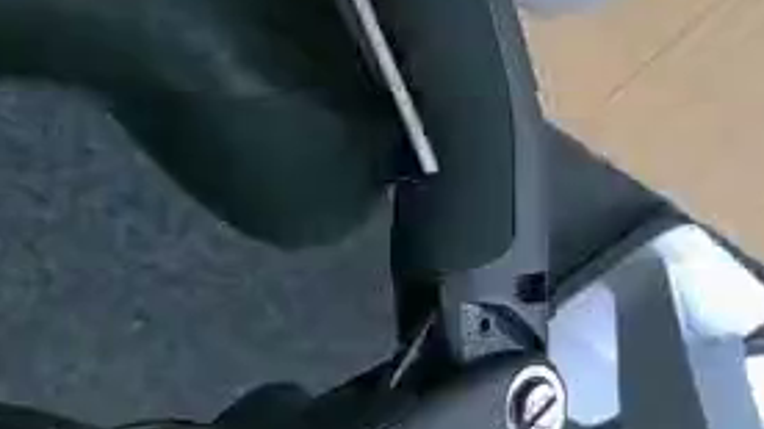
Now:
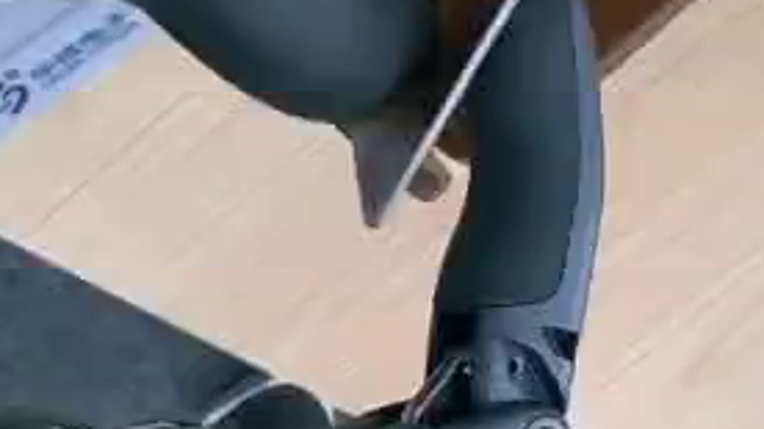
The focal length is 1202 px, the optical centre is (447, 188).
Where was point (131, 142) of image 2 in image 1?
out of view
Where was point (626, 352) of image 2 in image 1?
out of view
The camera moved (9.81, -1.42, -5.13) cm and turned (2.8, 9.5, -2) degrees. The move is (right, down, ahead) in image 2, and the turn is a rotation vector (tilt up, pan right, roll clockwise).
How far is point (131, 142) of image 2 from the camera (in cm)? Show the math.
In image 1: out of view, so can't triangulate
Depth ≈ 31.0 cm
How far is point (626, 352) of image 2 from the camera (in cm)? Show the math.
In image 1: out of view, so can't triangulate
Depth ≈ 46.0 cm
